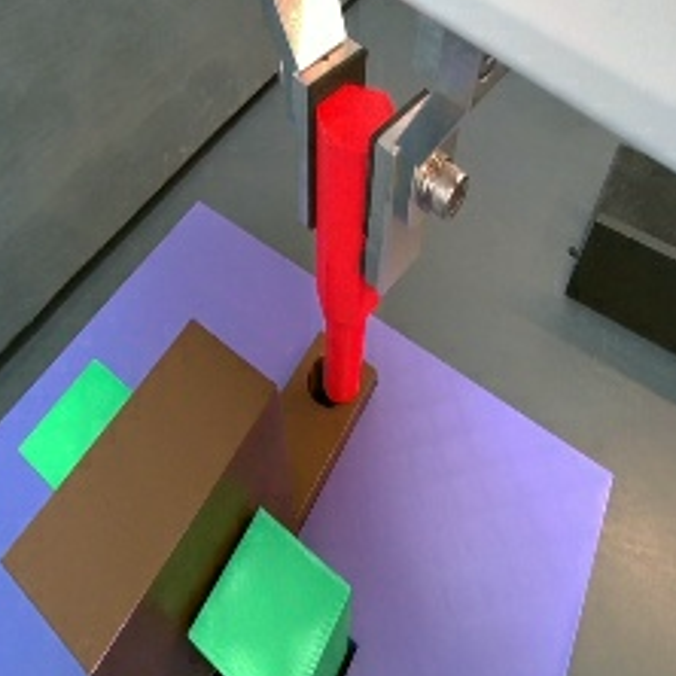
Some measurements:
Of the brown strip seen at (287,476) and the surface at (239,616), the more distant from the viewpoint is the brown strip seen at (287,476).
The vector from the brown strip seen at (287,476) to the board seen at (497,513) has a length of 8.8cm.
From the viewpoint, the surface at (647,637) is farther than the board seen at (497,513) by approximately 2.9cm.
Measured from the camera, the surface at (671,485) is 25.1cm away.
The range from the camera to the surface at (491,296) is 30.9cm.
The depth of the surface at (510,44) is 6.6cm.
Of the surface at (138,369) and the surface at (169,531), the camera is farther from the surface at (138,369).
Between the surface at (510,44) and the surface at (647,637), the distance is 23.2cm.
